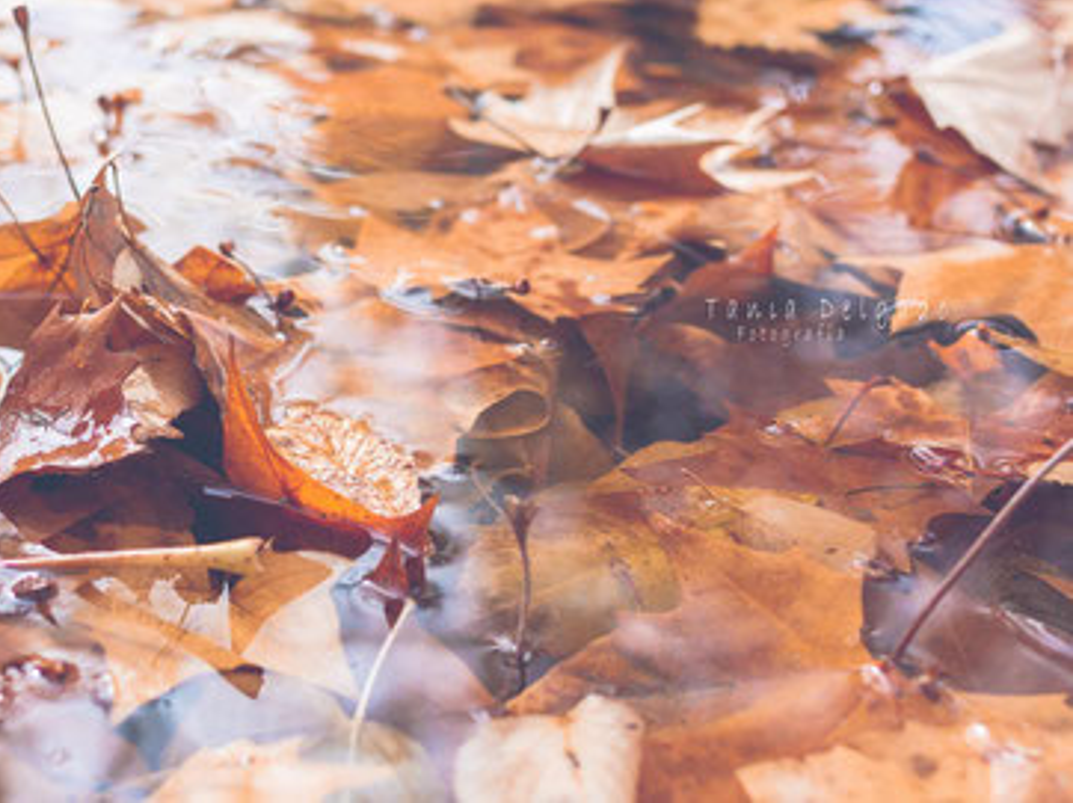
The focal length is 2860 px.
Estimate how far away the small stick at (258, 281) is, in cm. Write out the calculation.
Opposite edges: (224, 240), (283, 315)
True size ≈ 3.0 cm
Apparent size = √((283 − 224)² + (315 − 240)²) = 95 px
Depth = focal length × true size / apparent size = 2860 × 3.0 / 95 = 90.3 cm
